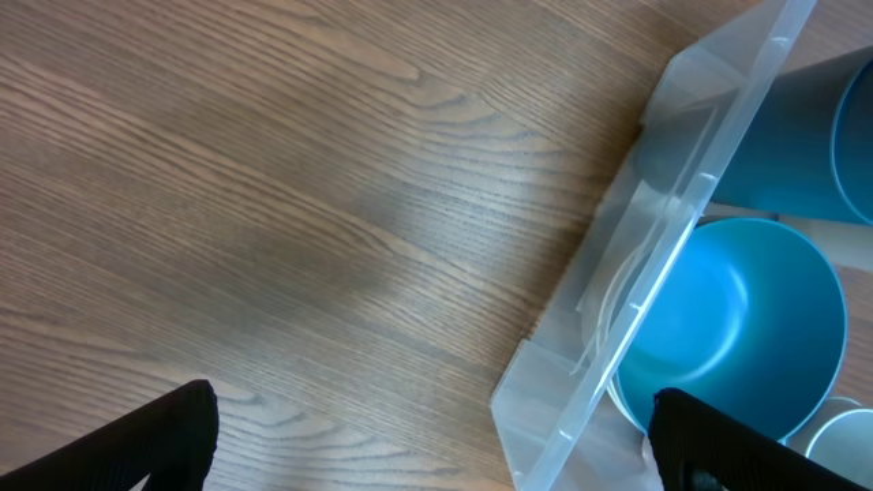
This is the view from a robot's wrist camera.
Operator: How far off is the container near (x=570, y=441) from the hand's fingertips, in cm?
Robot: 17.8 cm
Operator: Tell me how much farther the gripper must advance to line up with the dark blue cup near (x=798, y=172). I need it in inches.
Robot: 5.5 in
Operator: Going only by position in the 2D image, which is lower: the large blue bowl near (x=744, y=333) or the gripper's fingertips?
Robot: the gripper's fingertips
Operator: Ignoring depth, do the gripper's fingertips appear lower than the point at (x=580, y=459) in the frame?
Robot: no
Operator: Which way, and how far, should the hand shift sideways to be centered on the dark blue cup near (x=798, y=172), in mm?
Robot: right: 179 mm
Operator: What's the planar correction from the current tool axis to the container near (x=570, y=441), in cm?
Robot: right: 7.3 cm, down: 12.9 cm
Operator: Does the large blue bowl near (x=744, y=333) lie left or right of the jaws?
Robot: right
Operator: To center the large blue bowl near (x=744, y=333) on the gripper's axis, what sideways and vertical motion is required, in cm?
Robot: right: 24.9 cm, down: 14.8 cm
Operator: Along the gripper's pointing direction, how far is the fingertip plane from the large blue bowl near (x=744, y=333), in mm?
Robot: 220 mm
